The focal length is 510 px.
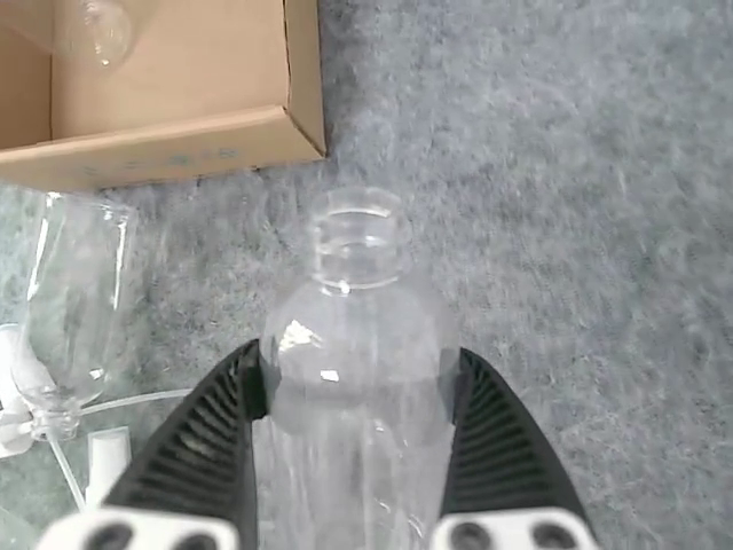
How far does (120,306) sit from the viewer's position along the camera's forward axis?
0.876 ft

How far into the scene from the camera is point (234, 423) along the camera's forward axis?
0.10 m

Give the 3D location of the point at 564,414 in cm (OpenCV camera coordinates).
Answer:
(8.0, 5.9, 22.2)

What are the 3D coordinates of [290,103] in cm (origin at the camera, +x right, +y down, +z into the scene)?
(-3.5, -6.9, 20.9)

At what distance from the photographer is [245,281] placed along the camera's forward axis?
257 millimetres

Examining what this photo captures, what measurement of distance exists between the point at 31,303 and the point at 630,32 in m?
0.33

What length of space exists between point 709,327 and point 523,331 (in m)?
0.07

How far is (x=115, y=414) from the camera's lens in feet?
0.85

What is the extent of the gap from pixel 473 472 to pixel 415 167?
180 millimetres

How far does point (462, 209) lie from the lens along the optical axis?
24.2cm

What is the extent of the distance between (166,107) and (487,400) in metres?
0.25

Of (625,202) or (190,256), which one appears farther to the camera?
(190,256)

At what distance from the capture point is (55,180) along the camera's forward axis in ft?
0.83

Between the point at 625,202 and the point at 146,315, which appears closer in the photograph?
the point at 625,202

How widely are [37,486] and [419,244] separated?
0.23 meters

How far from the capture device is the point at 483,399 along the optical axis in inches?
4.37

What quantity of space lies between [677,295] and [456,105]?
0.427 feet

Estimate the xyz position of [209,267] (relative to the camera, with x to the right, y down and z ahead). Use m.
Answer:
(-0.085, -0.004, 0.262)

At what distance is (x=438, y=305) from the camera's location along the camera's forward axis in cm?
23.8

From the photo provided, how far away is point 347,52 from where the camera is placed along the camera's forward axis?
26.5cm
